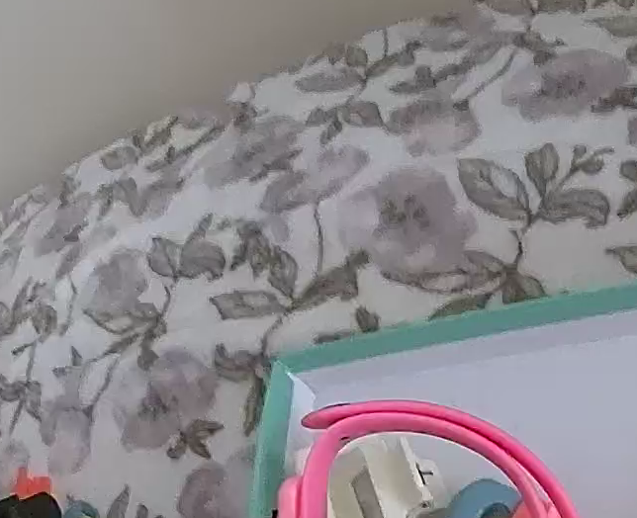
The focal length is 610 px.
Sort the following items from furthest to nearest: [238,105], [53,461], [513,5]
[238,105]
[513,5]
[53,461]

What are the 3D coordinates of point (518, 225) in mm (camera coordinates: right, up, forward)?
(95, 18, 281)

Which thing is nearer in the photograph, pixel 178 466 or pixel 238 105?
pixel 178 466

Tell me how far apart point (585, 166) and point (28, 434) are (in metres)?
0.38

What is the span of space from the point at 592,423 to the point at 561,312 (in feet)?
0.14

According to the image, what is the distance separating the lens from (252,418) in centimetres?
28.9

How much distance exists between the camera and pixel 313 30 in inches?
19.47

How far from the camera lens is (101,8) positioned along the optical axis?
496 mm

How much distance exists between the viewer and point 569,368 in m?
0.22

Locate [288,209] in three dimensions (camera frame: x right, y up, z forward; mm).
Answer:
(-18, 30, 367)

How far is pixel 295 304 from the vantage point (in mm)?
318

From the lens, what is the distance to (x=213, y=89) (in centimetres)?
53.1

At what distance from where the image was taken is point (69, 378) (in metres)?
0.38

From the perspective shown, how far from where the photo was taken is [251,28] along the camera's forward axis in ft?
1.63

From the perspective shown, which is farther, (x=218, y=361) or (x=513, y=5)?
(x=513, y=5)

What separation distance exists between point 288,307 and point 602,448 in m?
0.18

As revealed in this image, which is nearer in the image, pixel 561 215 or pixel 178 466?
pixel 561 215

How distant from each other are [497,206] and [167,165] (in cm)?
28.6

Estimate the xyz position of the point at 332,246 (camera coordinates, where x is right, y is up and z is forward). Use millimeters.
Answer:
(8, 7, 331)

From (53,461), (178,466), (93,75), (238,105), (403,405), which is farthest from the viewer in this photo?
(93,75)

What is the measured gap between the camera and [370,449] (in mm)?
218

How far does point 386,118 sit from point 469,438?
302 mm

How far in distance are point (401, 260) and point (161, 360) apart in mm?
147
